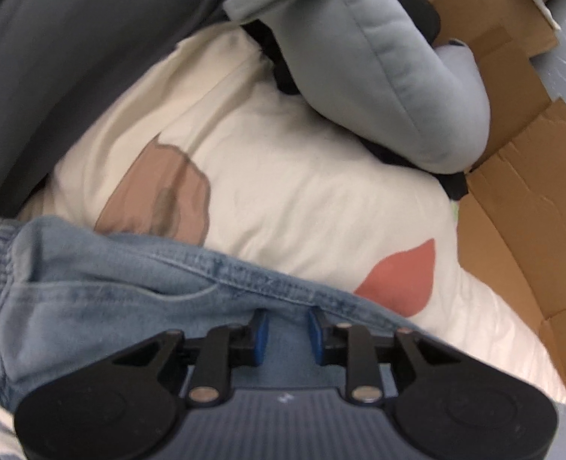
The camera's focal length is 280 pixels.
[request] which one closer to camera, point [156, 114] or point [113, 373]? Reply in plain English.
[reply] Of point [156, 114] and point [113, 373], the lower depth value goes to point [113, 373].
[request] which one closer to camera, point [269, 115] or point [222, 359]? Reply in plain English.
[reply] Of point [269, 115] and point [222, 359], the lower depth value goes to point [222, 359].
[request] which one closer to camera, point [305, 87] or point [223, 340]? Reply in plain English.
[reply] Of point [305, 87] and point [223, 340], the lower depth value goes to point [223, 340].
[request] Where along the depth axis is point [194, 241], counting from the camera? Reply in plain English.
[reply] The camera sees point [194, 241] at a depth of 15.5 centimeters.
